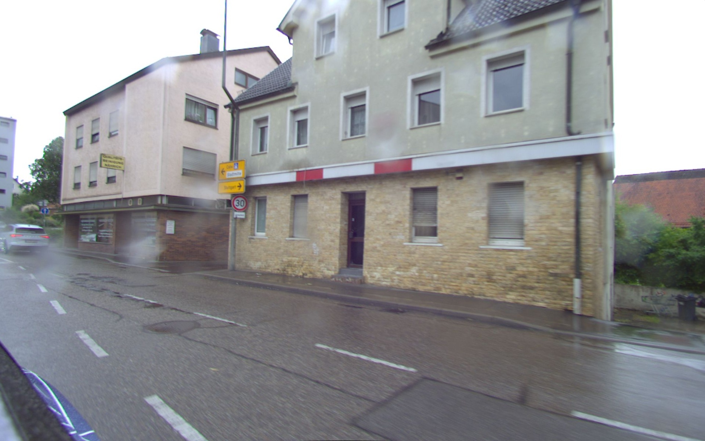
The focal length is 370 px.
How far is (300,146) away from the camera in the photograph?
12732 millimetres

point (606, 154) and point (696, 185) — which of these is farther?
point (696, 185)

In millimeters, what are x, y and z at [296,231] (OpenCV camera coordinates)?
(-1770, 408, 12762)

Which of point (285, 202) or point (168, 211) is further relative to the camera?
point (168, 211)

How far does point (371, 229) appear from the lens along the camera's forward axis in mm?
10630

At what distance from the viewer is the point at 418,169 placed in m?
9.52

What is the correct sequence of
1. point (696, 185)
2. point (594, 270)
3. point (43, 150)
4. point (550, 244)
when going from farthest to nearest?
1. point (43, 150)
2. point (696, 185)
3. point (550, 244)
4. point (594, 270)

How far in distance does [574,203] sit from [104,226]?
2957 centimetres

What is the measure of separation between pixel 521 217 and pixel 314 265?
20.6ft

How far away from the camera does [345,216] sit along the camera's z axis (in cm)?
1158

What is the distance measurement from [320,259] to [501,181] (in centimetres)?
586

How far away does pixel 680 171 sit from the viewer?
35.8m

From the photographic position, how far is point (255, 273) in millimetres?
13483

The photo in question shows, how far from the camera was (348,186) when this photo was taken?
11273 mm

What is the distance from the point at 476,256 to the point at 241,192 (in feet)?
28.0

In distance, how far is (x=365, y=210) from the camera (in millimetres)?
11201

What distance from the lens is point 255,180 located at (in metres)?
13.4

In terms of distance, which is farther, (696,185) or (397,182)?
(696,185)

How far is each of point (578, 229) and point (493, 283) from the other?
6.95 ft

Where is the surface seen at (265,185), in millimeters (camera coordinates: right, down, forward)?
(-2926, -1190, 13082)

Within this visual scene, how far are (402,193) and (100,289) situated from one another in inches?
330

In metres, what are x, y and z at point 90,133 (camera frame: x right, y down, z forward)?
(-16.69, -5.42, 23.87)

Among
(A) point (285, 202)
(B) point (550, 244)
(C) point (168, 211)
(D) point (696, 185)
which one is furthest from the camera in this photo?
(D) point (696, 185)
